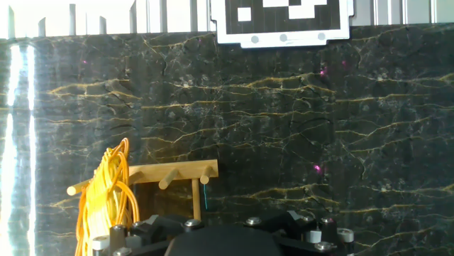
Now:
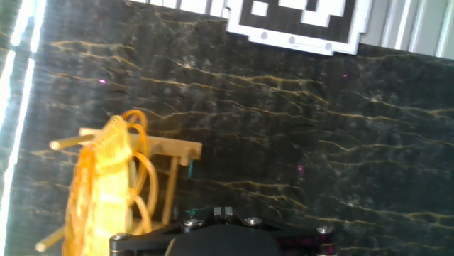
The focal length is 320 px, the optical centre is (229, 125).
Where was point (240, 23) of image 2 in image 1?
[228, 32]
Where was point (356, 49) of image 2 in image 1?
[349, 33]
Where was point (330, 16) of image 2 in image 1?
[315, 6]
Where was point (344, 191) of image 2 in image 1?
[373, 178]
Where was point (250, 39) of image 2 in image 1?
[241, 46]
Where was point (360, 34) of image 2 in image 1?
[350, 17]
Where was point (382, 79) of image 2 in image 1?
[383, 56]
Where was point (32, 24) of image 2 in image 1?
[25, 78]
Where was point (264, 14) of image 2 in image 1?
[250, 19]
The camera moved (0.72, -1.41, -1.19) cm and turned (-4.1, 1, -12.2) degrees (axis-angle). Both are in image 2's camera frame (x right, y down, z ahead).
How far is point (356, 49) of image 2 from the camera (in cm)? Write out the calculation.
Match in image 1: (349, 33)
Lens distortion: small
Without the rotation = (349, 33) rotated by (4.1, -1, 12.2) degrees = (364, 36)
Shift in y = 36 - 49 = -13 px
Pixels from centre = 36 - 125 = -89 px
Depth = (focal length * move down - pixels from centre * move ahead) / shift = (320 * (-1.41) - (-89) * (-1.19)) / (-13) = (-451.2 - 105.91) / (-13) = -557.11 / (-13) = 42.9 cm
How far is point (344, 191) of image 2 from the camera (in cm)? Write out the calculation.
Match in image 1: (373, 178)
Lens distortion: small
Without the rotation = (373, 178) rotated by (4.1, -1, 12.2) degrees = (353, 183)
Shift in x = 353 - 344 = 9 px, too small to triangulate
Estimated depth ~ 44.4 cm
